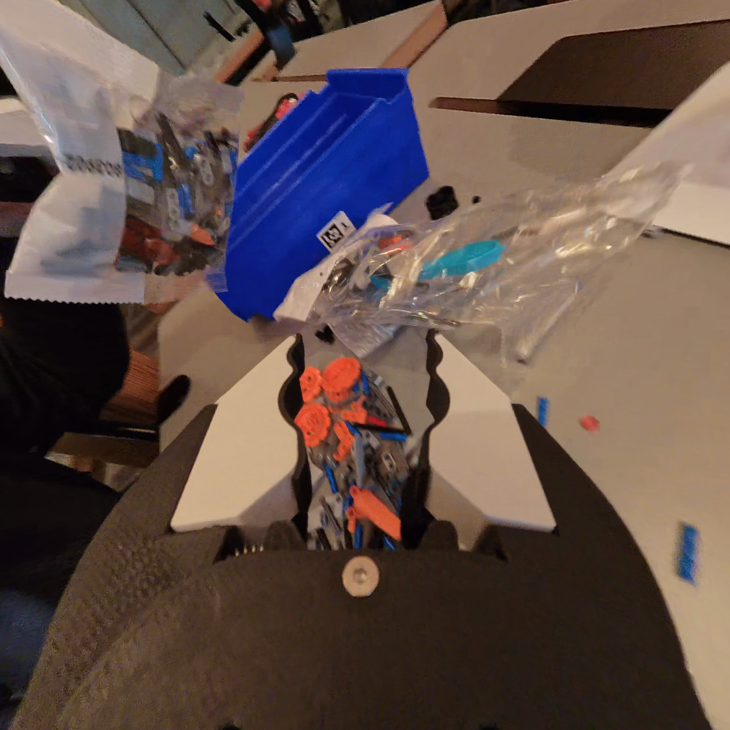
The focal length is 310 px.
range to point (198, 175) = 175 mm
camera-to-point (419, 302) distance = 161 mm
point (293, 78) distance to camera = 846 mm
point (710, 516) camera depth = 140 mm
point (302, 706) camera distance = 38 mm
point (12, 628) compared to point (62, 297), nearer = point (62, 297)
